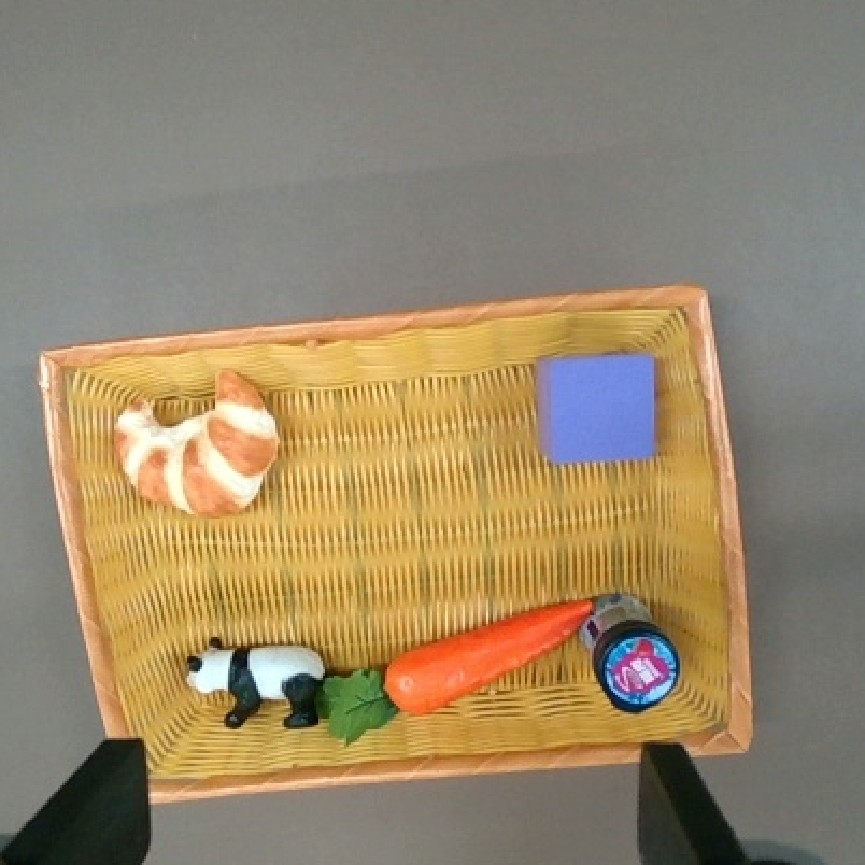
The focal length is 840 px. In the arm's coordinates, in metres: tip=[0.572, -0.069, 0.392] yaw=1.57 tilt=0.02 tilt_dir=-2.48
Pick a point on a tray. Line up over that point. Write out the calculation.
Tray: at (412, 519)
Going straight down, the gripper lands at: (438, 526)
Gap right in the image ≈ -0.017 m
Gap up in the image ≈ 0.005 m
Image right, in the arm's axes = (cos(yaw), sin(yaw)) = (cos(1.57), sin(1.57)) = (0.001, 1.000)
Image up, in the arm's axes = (-sin(yaw), cos(yaw)) = (-1.000, 0.001)
Move = gap right × image right + gap up × image up = -0.017 × (0.001, 1.000) + 0.005 × (-1.000, 0.001) = (-0.005, -0.017) m
Goal = tip + move = (0.572, -0.069) + (-0.005, -0.017) = (0.567, -0.086) m
Distance to move = √((-0.005)² + (-0.017)²) = 0.018 m
Lined up before moving (within 0.02 m)? 0.018 < 0.02, so yes
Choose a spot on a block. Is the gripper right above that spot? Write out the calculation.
Block: at (594, 396)
Going straight down, the gripper lands at: (438, 526)
Gap right in the image ≈ 0.094 m
Gap up in the image ≈ 0.082 m
Image right, in the arm's axes = (cos(yaw), sin(yaw)) = (cos(1.57), sin(1.57)) = (0.001, 1.000)
Image up, in the arm's axes = (-sin(yaw), cos(yaw)) = (-1.000, 0.001)
Move = gap right × image right + gap up × image up = 0.094 × (0.001, 1.000) + 0.082 × (-1.000, 0.001) = (-0.082, 0.094) m
Goal = tip + move = (0.572, -0.069) + (-0.082, 0.094) = (0.490, 0.025) m
Distance to move = √((-0.082)² + 0.094²) = 0.125 m
Lined up (within 0.02 m)? 0.125 ≥ 0.02, so no
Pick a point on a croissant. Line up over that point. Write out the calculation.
Croissant: at (203, 465)
Going straight down, the gripper lands at: (438, 526)
Gap right in the image ≈ -0.140 m
Gap up in the image ≈ 0.047 m
Image right, in the arm's axes = (cos(yaw), sin(yaw)) = (cos(1.57), sin(1.57)) = (0.001, 1.000)
Image up, in the arm's axes = (-sin(yaw), cos(yaw)) = (-1.000, 0.001)
Move = gap right × image right + gap up × image up = -0.140 × (0.001, 1.000) + 0.047 × (-1.000, 0.001) = (-0.047, -0.140) m
Goal = tip + move = (0.572, -0.069) + (-0.047, -0.140) = (0.525, -0.209) m
Distance to move = √((-0.047)² + (-0.140)²) = 0.148 m
Lined up before moving (within 0.02 m)? 0.148 ≥ 0.02, so no
